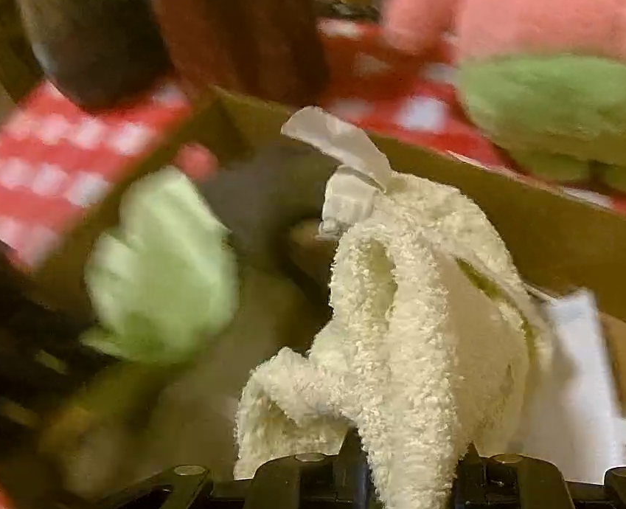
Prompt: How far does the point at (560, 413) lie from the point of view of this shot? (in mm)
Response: roughly 174mm

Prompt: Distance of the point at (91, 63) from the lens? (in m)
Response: roughly 0.408m

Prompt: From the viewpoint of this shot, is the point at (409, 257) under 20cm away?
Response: yes

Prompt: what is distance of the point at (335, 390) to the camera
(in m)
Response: roughly 0.110m

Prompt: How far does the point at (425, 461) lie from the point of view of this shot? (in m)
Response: roughly 0.090m

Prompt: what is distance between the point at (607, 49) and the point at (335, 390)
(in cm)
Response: roughly 18.6cm

